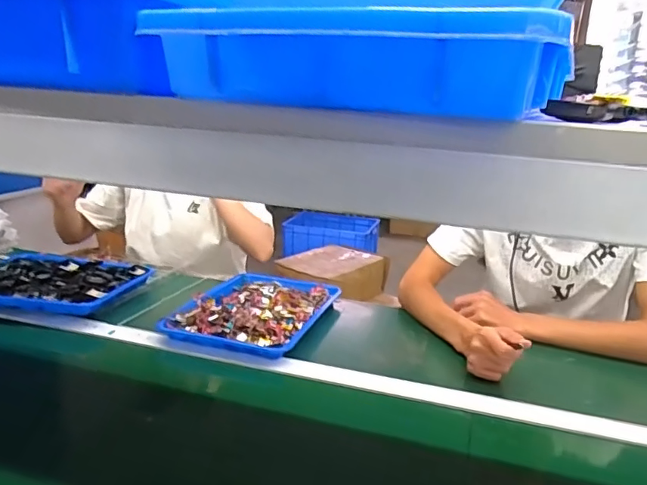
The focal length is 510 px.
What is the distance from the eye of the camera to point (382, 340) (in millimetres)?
921

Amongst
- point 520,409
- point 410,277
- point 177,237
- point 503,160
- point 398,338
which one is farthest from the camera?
point 177,237

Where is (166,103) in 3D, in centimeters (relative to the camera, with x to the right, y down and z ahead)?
(-9.0, -8.0, 29.8)

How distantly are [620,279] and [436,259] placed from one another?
34.0 cm

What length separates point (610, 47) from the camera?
0.460 metres

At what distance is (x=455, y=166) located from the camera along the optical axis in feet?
0.850

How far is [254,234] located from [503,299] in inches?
22.31

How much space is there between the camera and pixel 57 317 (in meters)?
0.936

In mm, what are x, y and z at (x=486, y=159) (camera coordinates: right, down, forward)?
(82, -42, 250)

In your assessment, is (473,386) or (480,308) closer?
(473,386)

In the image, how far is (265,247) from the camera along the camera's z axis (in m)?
1.182

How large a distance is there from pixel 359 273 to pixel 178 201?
4.611ft

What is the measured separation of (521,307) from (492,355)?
0.291m

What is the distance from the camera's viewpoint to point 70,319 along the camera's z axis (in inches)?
36.70

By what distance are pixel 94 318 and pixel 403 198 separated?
0.838m

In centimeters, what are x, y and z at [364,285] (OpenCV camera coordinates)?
(21.2, 22.2, 257.2)

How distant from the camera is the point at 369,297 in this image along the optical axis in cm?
259.2

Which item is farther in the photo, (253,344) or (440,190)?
(253,344)

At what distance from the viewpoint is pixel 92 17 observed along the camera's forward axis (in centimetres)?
28.9

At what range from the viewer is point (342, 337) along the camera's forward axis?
965 millimetres

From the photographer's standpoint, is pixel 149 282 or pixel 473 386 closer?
pixel 473 386

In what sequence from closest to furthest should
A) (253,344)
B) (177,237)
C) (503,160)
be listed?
(503,160)
(253,344)
(177,237)

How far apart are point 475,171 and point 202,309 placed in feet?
2.444
